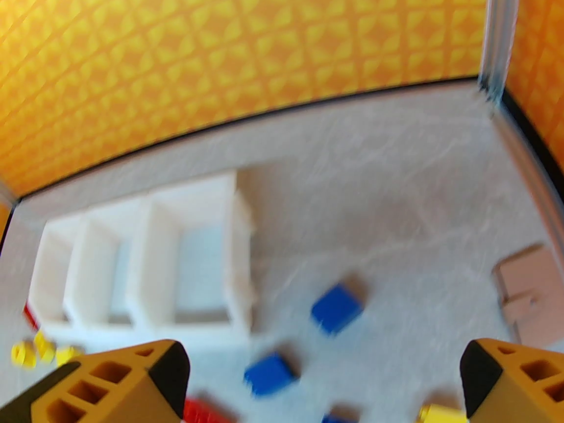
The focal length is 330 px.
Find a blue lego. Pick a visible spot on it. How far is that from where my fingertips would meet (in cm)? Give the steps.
Where the fingertips would meet: pixel (323, 353), depth ~ 9.0 cm
Blue lego: pixel (338, 307), depth ~ 29.6 cm
Ahead = object depth - fingertip depth = 29.6 - 9.0 = 20.6 cm
Right of the fingertips ~ 1.9 cm
Down from the fingertips ~ 6.1 cm
Total distance = sqrt(ahead**2 + right**2 + down**2) = sqrt(20.6**2 + 1.9**2 + 6.1**2) = 21.6 cm
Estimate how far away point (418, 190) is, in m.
0.390
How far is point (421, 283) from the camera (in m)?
0.323
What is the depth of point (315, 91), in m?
0.527
